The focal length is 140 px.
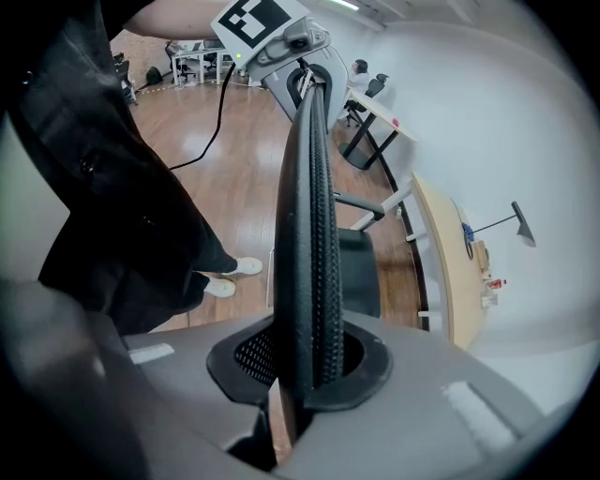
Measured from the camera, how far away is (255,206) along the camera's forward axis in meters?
1.11

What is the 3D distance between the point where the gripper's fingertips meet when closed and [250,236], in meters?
0.99

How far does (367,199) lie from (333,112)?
1.67 meters

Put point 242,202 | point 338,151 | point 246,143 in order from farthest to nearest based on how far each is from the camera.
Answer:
1. point 338,151
2. point 246,143
3. point 242,202

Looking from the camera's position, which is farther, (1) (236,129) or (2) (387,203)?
(1) (236,129)

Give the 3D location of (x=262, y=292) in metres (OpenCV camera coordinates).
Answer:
(-0.276, 0.385, 0.911)

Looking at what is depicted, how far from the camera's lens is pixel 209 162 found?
1124 millimetres

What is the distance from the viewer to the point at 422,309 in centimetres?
126.8

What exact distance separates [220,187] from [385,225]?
1.78 metres

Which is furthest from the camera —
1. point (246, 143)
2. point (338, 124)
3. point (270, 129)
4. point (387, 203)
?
point (338, 124)

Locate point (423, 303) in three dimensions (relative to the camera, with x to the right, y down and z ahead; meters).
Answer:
(1.434, 0.800, 1.279)

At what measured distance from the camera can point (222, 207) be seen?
3.363 feet

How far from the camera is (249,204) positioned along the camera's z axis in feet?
3.63

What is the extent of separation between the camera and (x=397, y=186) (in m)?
1.82

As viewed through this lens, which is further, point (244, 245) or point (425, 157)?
point (425, 157)

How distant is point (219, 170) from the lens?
113.0 centimetres

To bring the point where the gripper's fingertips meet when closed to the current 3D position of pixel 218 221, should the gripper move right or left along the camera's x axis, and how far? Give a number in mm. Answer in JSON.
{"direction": "left", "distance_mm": 627}

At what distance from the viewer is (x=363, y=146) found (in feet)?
7.01

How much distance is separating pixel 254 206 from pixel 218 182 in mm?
407

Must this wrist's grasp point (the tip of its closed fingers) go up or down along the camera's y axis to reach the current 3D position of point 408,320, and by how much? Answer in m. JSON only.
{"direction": "down", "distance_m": 0.865}

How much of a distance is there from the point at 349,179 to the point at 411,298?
1.59 m

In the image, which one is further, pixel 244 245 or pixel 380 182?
pixel 380 182

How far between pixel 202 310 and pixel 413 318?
79.55 inches

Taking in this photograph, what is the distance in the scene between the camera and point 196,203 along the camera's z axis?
96.5cm

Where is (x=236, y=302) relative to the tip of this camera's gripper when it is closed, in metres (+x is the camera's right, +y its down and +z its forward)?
(-0.427, 0.386, 0.729)

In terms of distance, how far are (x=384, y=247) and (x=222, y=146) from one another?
2.06 m

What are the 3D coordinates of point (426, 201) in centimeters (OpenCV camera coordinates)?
(65.2, -18.4, 59.4)
